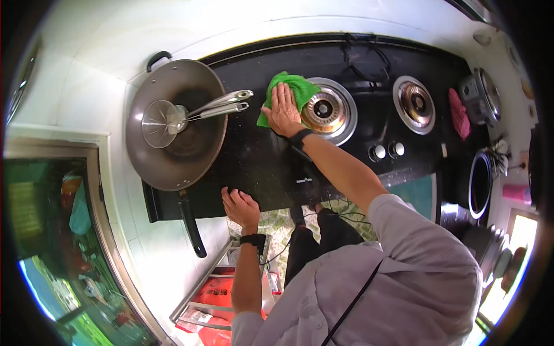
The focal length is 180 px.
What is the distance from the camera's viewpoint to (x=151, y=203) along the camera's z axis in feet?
1.86

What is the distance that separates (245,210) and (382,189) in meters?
0.38

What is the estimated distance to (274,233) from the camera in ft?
4.38

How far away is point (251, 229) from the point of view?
1.659ft

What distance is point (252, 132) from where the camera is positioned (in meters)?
0.55

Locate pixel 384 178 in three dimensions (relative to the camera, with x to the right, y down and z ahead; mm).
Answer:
(375, 34, 511)

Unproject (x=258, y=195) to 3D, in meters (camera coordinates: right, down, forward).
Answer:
(-0.048, 0.084, 0.554)

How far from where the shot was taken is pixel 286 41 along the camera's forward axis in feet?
1.68

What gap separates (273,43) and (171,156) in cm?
51.9

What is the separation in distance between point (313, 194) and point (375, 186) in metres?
0.25

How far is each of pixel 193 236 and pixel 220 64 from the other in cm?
58.2

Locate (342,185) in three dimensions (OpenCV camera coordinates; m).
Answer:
(0.142, 0.034, 0.345)

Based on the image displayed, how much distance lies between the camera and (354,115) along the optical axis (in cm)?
50.1

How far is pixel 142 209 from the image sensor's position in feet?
1.72

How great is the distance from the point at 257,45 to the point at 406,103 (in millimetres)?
571

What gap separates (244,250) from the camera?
450mm

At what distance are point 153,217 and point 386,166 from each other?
87.7cm

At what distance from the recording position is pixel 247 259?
426 millimetres
